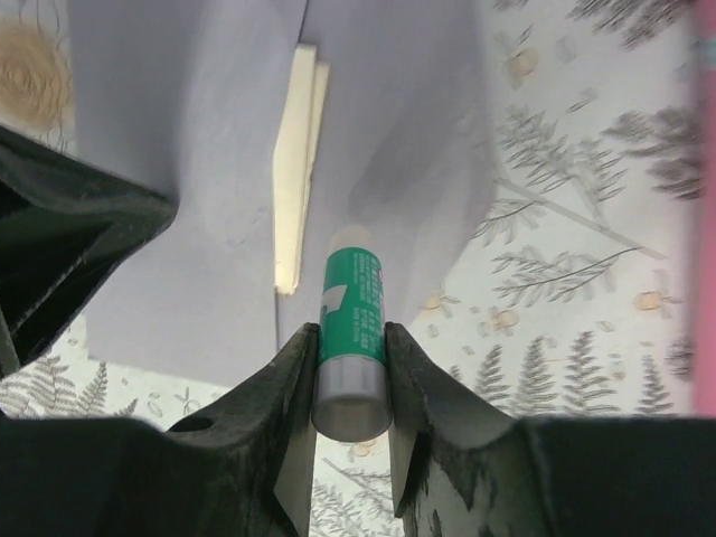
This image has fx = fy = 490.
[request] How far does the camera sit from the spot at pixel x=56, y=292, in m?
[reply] Approximately 0.16m.
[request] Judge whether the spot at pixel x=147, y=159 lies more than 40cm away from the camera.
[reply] Nope.
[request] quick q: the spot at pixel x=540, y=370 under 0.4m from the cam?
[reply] Yep.
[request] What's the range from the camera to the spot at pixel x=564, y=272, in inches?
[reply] Approximately 8in.
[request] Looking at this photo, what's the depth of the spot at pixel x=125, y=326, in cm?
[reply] Approximately 22cm.
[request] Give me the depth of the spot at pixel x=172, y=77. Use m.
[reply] Approximately 0.18m.
